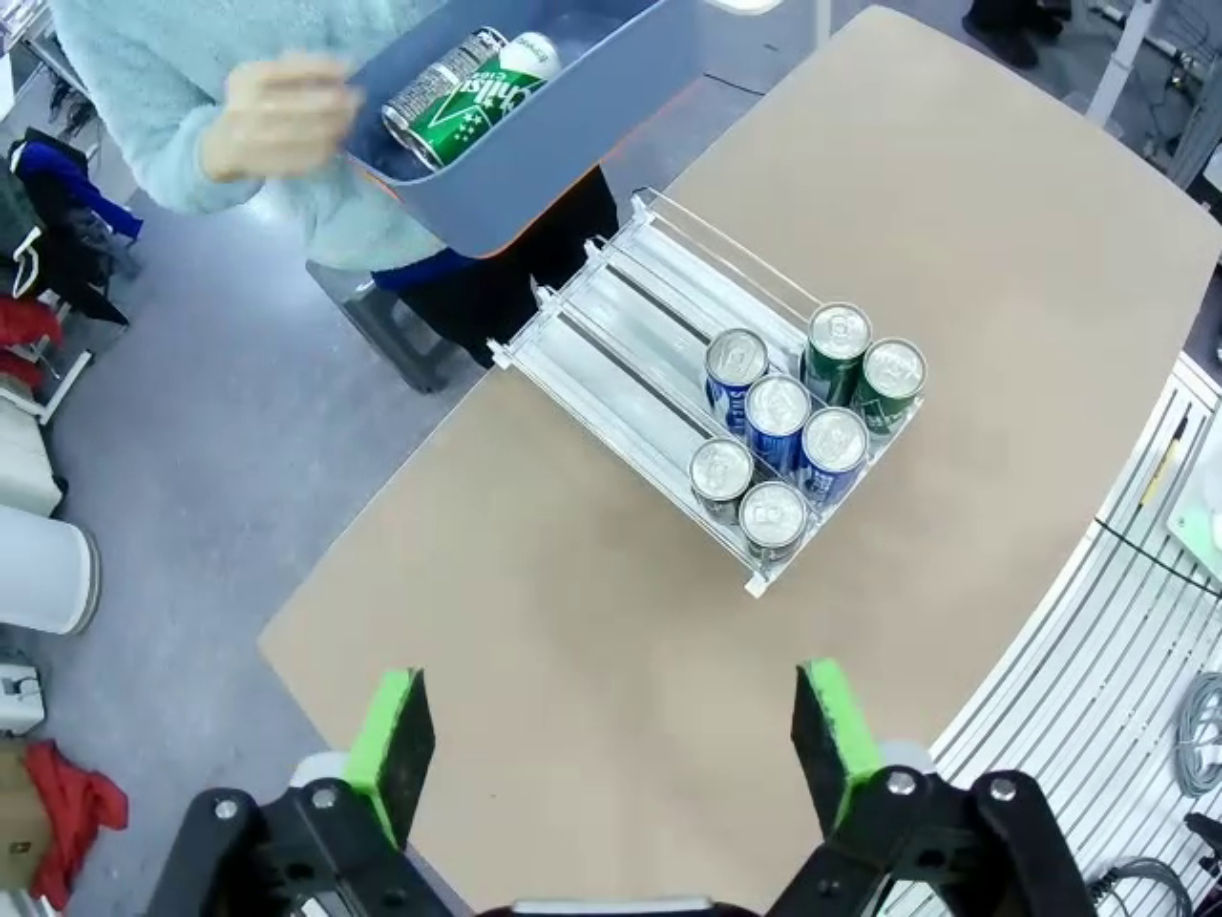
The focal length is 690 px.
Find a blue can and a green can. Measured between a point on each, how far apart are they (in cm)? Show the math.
Blue can: at (778, 400), depth: about 52.4 cm
Green can: at (892, 367), depth: about 51.1 cm
Difference across the image: about 9.6 cm
Depth difference = 52.4 - 51.1 = 1.3 cm
Straight-line distance = sqrt(difference across the image^2 + depth difference^2) = sqrt(9.6^2 + 1.3^2) = 9.7 cm
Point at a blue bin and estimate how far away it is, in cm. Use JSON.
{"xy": [631, 52], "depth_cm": 45.7}
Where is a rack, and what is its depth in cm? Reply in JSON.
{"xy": [613, 344], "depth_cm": 71.6}
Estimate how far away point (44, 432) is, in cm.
212.5
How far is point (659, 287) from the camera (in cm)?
72.2
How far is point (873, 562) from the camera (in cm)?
61.0
